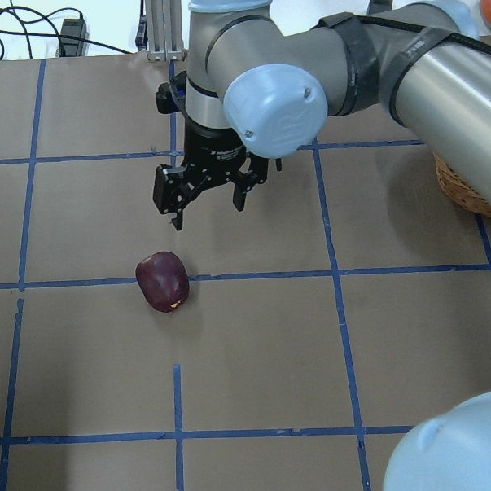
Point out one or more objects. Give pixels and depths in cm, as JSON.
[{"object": "aluminium frame post", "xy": [163, 13], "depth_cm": 97.5}]
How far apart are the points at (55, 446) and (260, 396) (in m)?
0.29
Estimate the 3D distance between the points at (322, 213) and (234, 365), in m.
0.29
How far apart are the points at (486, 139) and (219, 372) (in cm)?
51.2
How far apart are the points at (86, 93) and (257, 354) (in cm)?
57.6
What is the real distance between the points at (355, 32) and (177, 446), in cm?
54.3
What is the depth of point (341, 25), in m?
0.48
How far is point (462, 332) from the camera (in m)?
0.83
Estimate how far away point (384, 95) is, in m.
0.47
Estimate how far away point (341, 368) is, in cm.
81.1
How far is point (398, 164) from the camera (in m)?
0.95
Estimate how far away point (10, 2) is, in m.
1.27
